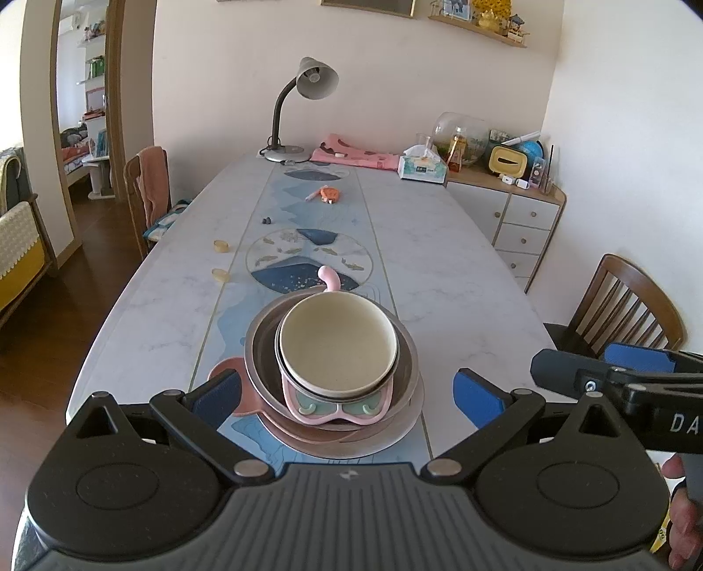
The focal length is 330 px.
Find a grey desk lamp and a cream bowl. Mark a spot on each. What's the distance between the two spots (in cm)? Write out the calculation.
Grey desk lamp: pixel (316, 80), depth ~ 94.6 cm
Cream bowl: pixel (338, 340), depth ~ 33.2 cm
Difference across the image ~ 77.6 cm
Depth difference = 94.6 - 33.2 = 61.4 cm
Distance = sqrt(difference across the image**2 + depth difference**2) = sqrt(77.6**2 + 61.4**2) = 99.0 cm
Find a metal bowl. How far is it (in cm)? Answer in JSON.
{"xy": [259, 344], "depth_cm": 34.5}
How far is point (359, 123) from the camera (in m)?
1.318
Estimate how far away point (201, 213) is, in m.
0.761
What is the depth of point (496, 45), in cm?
107.2
